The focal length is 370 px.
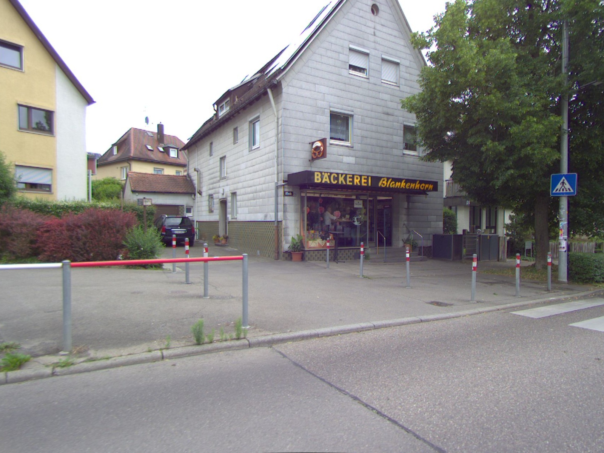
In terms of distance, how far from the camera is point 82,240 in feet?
33.7

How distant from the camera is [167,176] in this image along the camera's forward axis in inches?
950

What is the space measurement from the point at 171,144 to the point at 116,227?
110 feet

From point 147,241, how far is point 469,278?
30.1 ft

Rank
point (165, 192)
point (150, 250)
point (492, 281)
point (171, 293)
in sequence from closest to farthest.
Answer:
1. point (171, 293)
2. point (492, 281)
3. point (150, 250)
4. point (165, 192)

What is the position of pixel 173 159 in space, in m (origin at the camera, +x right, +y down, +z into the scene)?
(-13.92, -6.94, 40.46)

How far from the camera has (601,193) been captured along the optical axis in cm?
1138

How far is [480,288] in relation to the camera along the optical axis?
8.94m

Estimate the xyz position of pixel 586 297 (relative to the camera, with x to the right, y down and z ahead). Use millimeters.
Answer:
(7017, 1686, 9044)

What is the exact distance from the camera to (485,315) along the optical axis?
6592mm

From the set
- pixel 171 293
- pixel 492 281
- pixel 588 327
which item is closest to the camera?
pixel 588 327

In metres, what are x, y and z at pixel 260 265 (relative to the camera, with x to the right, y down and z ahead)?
(-1.27, 1.15, 11.32)

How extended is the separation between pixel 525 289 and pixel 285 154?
8.64 m

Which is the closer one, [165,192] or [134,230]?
[134,230]

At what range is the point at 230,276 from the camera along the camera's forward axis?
30.0 feet

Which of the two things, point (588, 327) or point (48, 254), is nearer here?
point (588, 327)

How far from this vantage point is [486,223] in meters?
21.3

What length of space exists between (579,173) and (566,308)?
7.59 m

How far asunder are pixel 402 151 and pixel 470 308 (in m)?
11.0

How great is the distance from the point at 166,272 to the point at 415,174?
12.1 m

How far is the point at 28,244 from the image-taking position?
406 inches

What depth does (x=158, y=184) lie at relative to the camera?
75.7 feet

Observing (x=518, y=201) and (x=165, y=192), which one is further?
(x=165, y=192)
